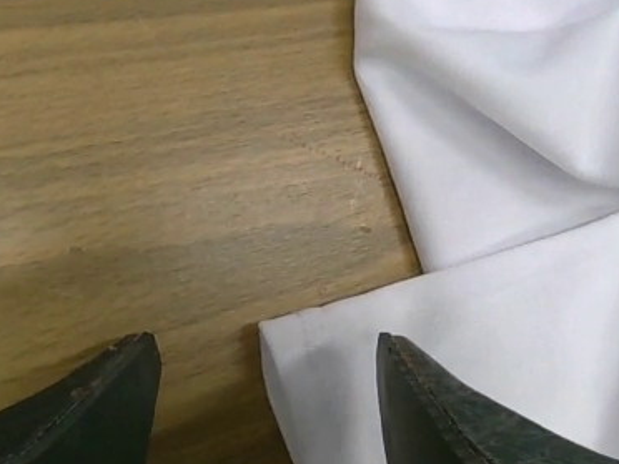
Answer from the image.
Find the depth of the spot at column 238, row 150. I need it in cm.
16.4 centimetres

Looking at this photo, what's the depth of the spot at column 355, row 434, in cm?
16.8 centimetres

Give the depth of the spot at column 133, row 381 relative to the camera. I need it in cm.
12.7 centimetres

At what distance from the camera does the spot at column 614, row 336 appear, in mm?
186 millimetres

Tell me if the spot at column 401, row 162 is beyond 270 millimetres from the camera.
no

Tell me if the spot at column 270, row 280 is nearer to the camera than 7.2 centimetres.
no

